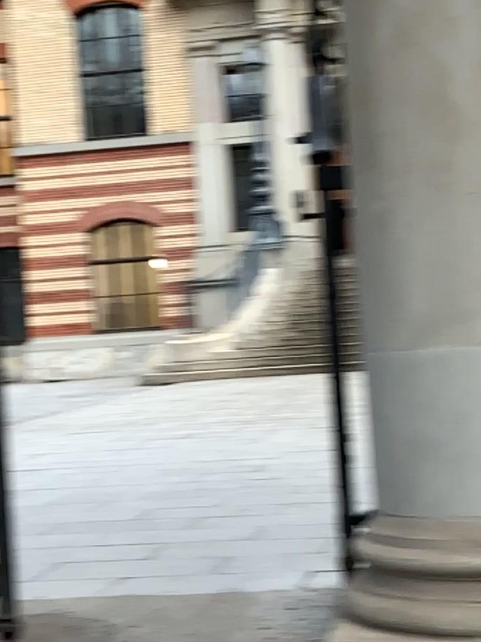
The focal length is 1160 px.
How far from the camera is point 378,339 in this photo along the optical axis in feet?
6.65

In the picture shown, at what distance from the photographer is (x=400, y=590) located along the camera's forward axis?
1.96 meters

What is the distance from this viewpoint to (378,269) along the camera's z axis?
2023 mm

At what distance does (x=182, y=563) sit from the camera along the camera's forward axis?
3738 millimetres

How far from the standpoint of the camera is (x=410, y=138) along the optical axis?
199 cm

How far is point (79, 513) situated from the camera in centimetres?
458

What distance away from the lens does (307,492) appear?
184 inches
